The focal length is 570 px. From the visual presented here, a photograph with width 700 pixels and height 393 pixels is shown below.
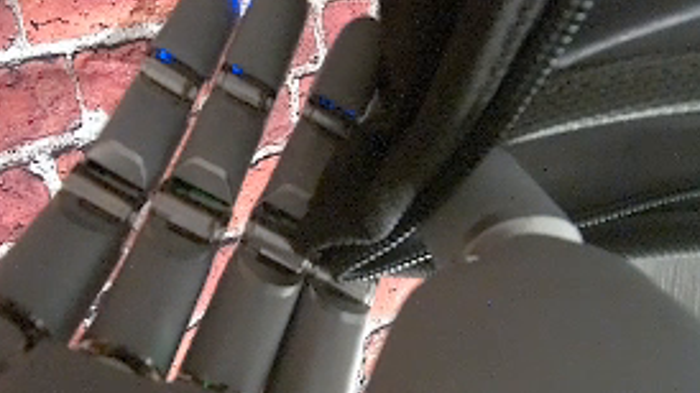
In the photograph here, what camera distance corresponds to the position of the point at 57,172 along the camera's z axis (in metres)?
0.470

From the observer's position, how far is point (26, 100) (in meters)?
0.443

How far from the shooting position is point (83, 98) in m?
0.481

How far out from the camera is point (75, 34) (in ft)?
1.540

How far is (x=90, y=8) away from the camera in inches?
18.80

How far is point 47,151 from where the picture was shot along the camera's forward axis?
18.11 inches

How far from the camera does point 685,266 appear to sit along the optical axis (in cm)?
203.0
